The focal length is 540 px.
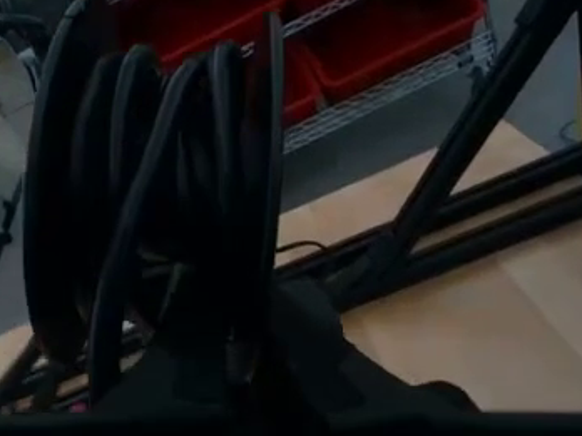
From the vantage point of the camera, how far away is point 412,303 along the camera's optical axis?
505 mm

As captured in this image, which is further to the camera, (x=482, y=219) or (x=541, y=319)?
(x=482, y=219)

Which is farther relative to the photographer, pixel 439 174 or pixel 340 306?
pixel 340 306

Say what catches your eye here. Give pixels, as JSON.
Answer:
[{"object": "cord", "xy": [154, 157]}]

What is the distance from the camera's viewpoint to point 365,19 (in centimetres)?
183.9

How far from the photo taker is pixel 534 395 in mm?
411

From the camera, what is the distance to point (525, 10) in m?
0.409

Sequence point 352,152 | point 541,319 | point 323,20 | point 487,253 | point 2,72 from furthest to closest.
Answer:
point 2,72
point 352,152
point 323,20
point 487,253
point 541,319

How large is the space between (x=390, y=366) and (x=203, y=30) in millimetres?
1392

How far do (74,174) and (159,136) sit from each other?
0.055ft

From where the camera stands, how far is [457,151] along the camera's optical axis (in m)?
0.450

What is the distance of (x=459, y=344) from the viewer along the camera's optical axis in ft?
1.504

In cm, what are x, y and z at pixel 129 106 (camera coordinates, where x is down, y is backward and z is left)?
(-2.1, -9.6, 3.0)

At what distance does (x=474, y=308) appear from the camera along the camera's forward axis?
1.579 ft

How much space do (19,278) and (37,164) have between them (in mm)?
2508

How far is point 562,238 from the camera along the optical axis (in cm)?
50.7

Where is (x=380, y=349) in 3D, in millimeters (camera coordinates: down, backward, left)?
(112, -478, -73)

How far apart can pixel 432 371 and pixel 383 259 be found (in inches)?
4.15
